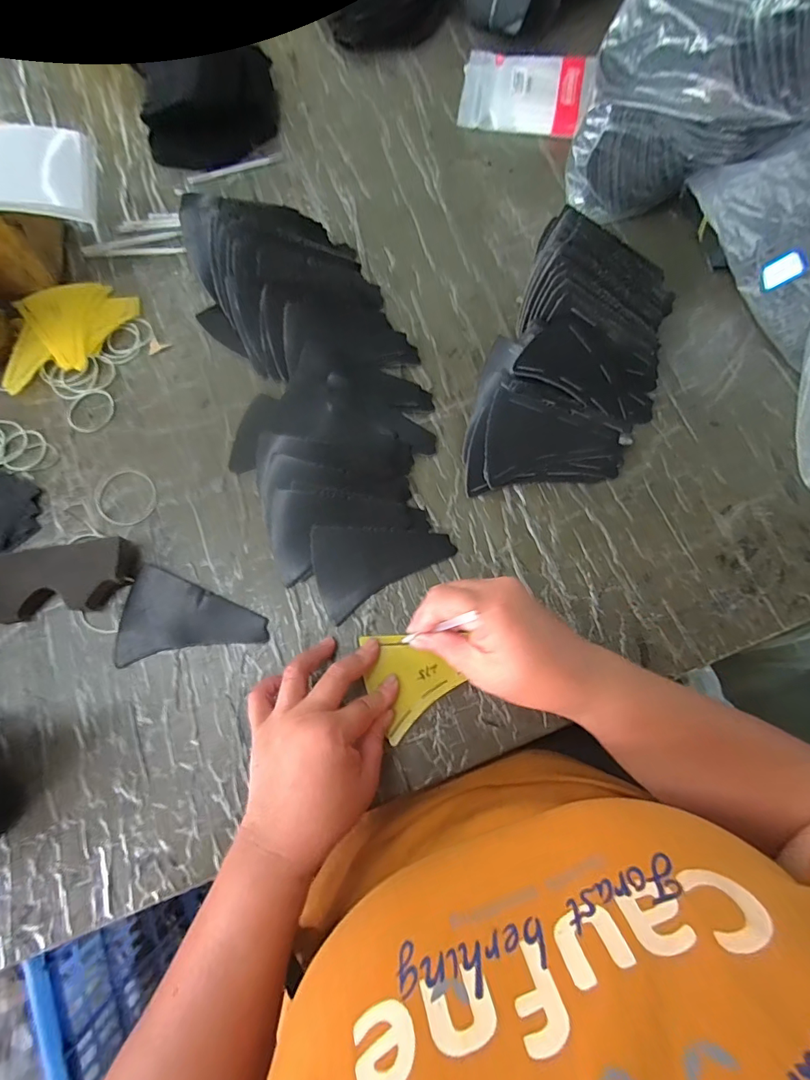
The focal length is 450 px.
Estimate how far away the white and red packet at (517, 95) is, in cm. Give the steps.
Edge pixels: (462, 86), (587, 99)
Physical span ≈ 15.3 cm
Span in the image = sqrt((587 - 462)^2 + (99 - 86)^2) = 126 px
Depth = focal length * physical span / span in the image = 450 * 15.3 / 126 = 54.6 cm
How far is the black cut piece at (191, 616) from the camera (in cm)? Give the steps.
Edge pixels: (114, 648), (268, 621)
Physical span ≈ 13.4 cm
Span in the image = sqrt((268 - 114)^2 + (648 - 621)^2) = 156 px
Depth = focal length * physical span / span in the image = 450 * 13.4 / 156 = 38.7 cm
